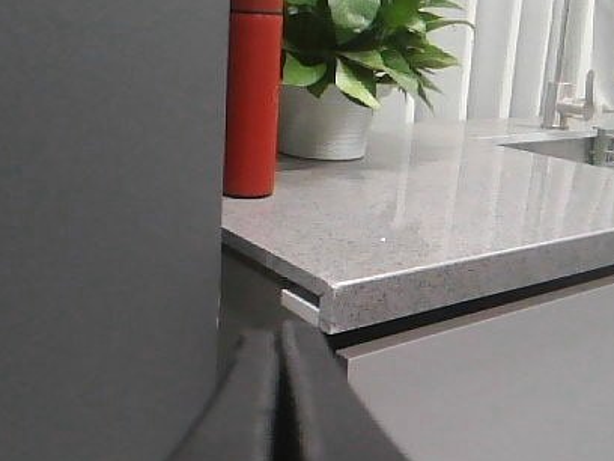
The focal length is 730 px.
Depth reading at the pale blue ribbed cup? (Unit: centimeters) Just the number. not in this picture
